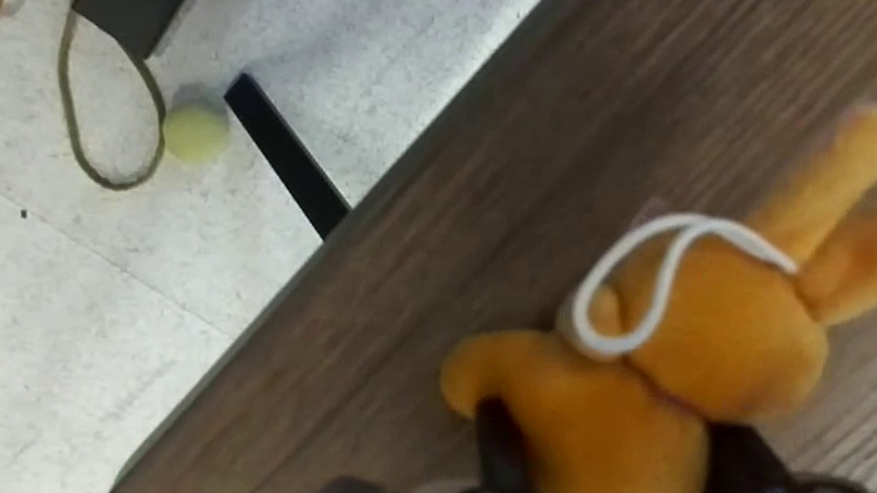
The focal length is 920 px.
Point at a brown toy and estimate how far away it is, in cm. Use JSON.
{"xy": [614, 386], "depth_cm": 15.3}
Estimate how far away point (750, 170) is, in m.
0.174
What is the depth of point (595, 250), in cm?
17.8
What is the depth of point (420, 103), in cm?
80.7
